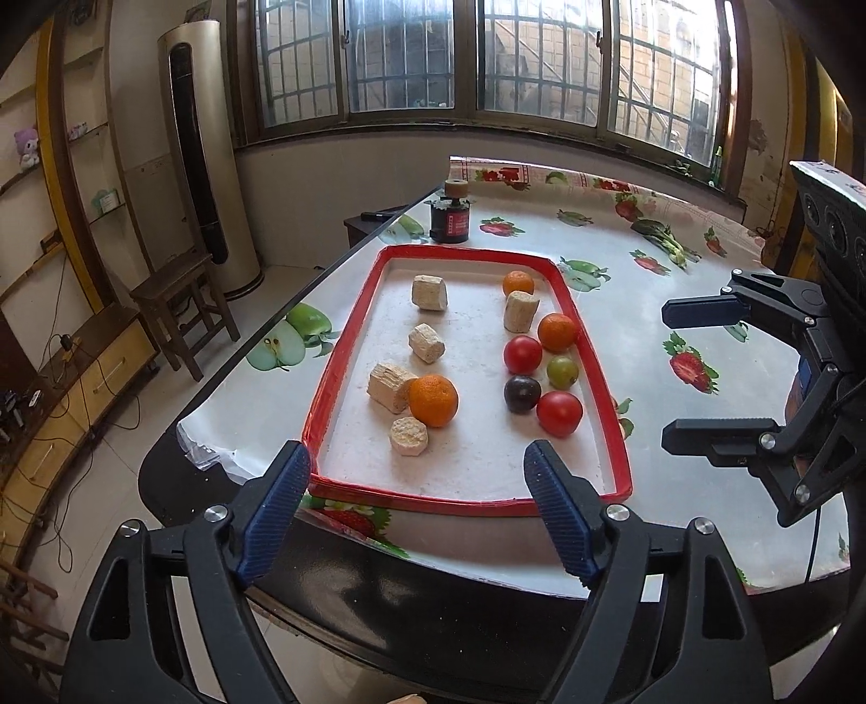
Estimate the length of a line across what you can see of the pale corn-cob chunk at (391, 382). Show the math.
Real size ≈ 3.0 cm
Endpoints: (383, 405), (398, 365)
Size in pixels = √((398 - 383)² + (405 - 365)²) = 43 px
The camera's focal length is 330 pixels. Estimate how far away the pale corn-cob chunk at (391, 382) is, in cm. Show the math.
Distance = focal length · real size / size in pixels = 330 · 3.0 / 43 = 23.0 cm
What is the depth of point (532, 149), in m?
1.172
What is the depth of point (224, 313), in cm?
141.9
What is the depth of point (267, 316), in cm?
167.1
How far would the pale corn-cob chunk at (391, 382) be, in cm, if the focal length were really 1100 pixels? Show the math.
Distance = focal length · real size / size in pixels = 1100 · 3.0 / 43 = 76.7 cm
